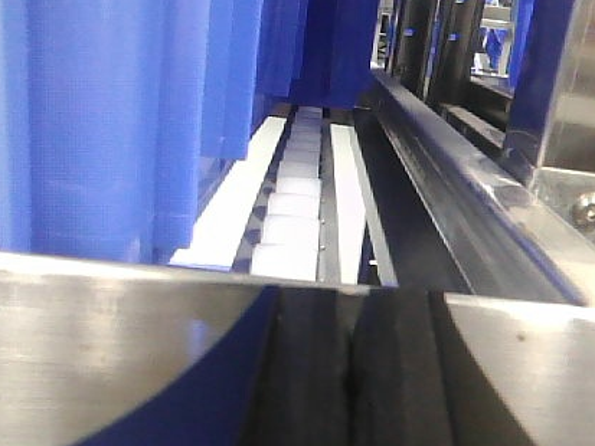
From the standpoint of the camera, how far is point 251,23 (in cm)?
26.9

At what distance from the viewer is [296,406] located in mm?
85

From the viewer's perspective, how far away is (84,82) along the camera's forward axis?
162 mm

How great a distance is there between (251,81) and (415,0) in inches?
25.64

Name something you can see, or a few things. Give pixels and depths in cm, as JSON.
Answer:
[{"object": "steel ledge", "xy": [82, 347], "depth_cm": 15.8}]

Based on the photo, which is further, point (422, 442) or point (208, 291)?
point (208, 291)

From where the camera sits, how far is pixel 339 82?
0.65m

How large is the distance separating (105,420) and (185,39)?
0.309 feet

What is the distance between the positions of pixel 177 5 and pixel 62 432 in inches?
4.11

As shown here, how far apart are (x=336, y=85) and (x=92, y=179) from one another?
501 millimetres

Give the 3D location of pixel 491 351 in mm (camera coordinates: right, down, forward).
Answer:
(45, 30, 163)

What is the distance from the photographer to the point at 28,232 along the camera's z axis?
0.573ft

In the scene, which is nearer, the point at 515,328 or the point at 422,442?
the point at 422,442

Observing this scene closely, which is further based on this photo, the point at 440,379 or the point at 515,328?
the point at 515,328

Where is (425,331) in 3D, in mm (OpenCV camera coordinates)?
(17, 15, 96)

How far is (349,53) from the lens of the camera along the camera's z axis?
2.107 ft

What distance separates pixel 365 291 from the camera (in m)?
0.12

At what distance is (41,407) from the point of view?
16.3cm
